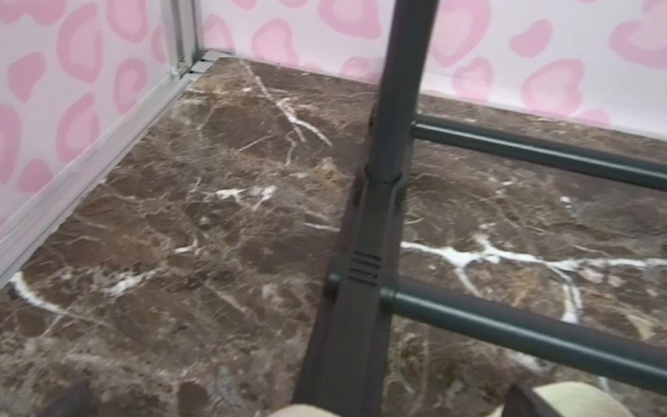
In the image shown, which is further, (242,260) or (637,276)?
(637,276)

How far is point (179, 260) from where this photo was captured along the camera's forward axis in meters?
0.258

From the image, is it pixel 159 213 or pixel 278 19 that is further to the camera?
pixel 278 19

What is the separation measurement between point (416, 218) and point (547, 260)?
86 millimetres

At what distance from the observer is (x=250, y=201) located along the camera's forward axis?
30.0 cm

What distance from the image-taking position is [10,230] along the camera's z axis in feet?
0.873

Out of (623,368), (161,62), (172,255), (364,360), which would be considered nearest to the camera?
(364,360)

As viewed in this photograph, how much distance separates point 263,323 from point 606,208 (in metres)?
0.265

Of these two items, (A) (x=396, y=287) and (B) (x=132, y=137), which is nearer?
(A) (x=396, y=287)

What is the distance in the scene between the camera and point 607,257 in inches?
11.74

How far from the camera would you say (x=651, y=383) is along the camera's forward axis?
215 millimetres

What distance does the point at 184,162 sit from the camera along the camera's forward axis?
32.2cm

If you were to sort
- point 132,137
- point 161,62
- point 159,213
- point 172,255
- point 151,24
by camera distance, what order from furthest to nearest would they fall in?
point 161,62
point 151,24
point 132,137
point 159,213
point 172,255

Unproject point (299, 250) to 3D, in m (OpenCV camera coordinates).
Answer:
(-0.023, 0.024, 0.274)

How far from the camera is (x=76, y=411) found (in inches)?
3.37

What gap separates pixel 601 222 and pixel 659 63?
201 mm

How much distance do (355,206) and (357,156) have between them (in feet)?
0.292

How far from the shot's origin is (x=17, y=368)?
0.669ft

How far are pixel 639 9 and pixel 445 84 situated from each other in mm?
173

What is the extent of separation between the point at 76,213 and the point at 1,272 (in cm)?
5.4

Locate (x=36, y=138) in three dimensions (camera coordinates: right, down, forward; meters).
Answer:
(-0.234, -0.052, 0.309)

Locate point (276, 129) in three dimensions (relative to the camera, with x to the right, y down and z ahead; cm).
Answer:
(-5.1, -6.6, 36.2)

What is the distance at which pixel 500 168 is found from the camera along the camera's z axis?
1.155 ft
